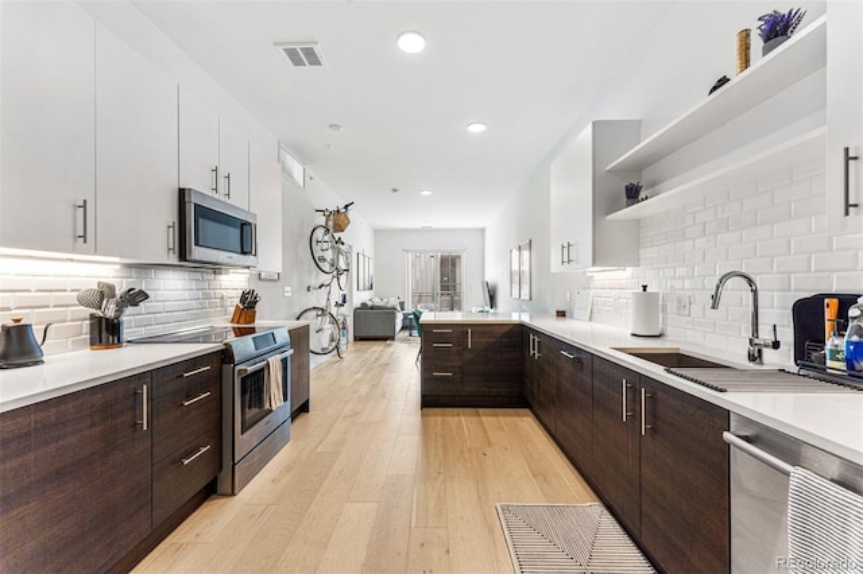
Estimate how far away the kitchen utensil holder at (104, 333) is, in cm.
210.7
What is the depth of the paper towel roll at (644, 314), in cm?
253.7
